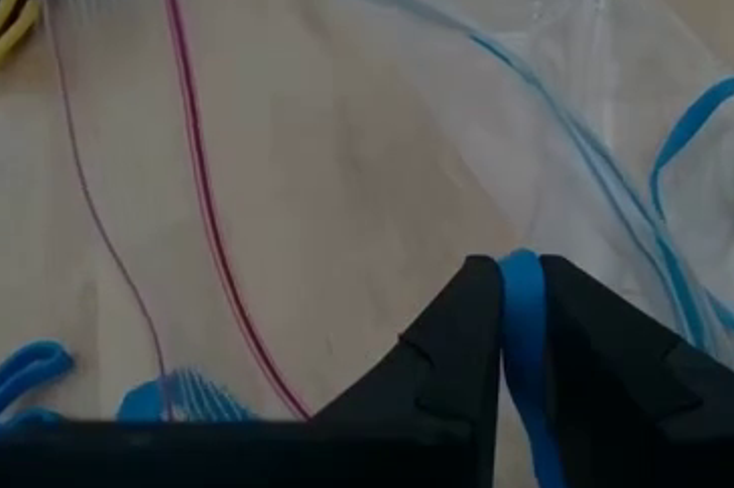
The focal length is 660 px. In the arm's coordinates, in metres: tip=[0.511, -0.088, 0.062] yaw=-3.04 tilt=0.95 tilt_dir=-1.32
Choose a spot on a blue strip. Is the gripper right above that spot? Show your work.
Blue strip: pixel (523, 271)
Where the gripper would land: (556, 375)
Offset right in the image ≈ 0.001 m
Offset up in the image ≈ -0.002 m
Image right, in the arm's axes = (cos(yaw), sin(yaw)) = (cos(-3.04), sin(-3.04)) = (-0.995, -0.101)
Image up, in the arm's axes = (-sin(yaw), cos(yaw)) = (0.101, -0.995)
Move = offset right × image right + offset up × image up = 0.001 × (-0.995, -0.101) + (-0.002) × (0.101, -0.995) = (-0.001, 0.002) m
Goal = tip + move = (0.511, -0.088) + (-0.001, 0.002) = (0.510, -0.086) m
Length of the move = √((-0.001)² + 0.002²) = 0.002 m
Lined up (within 0.02 m)? 0.002 < 0.02, so yes
